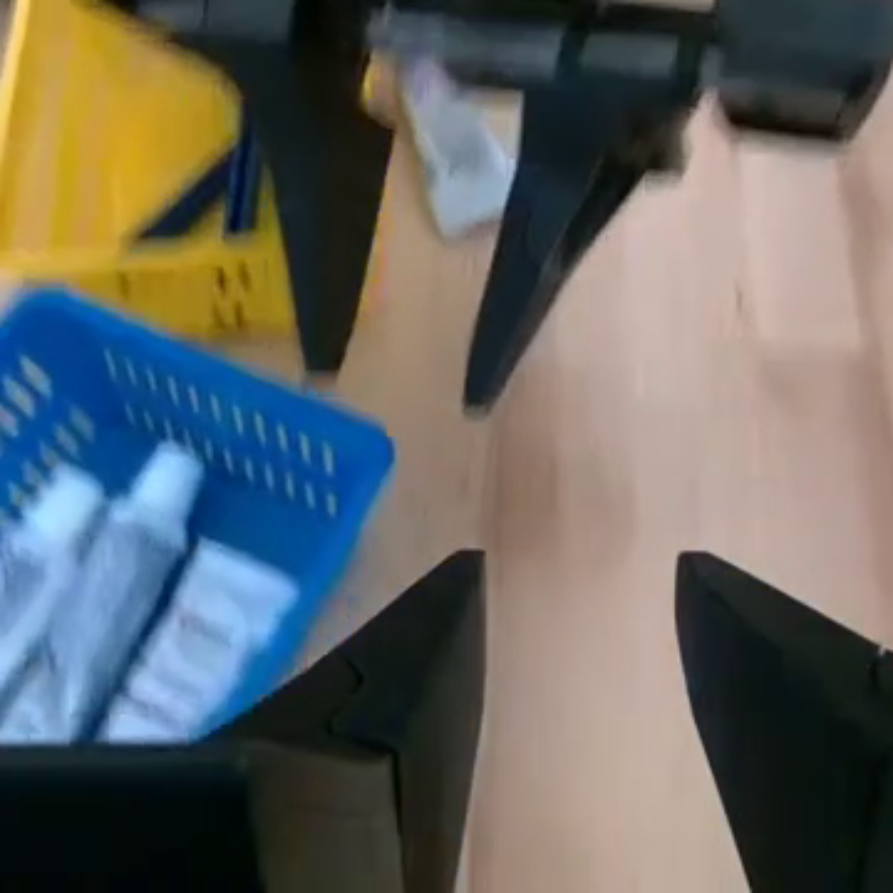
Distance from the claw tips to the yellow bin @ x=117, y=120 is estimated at 299 millimeters.
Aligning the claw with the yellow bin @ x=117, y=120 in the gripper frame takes 165 millimeters to the left and 72 millimeters up.
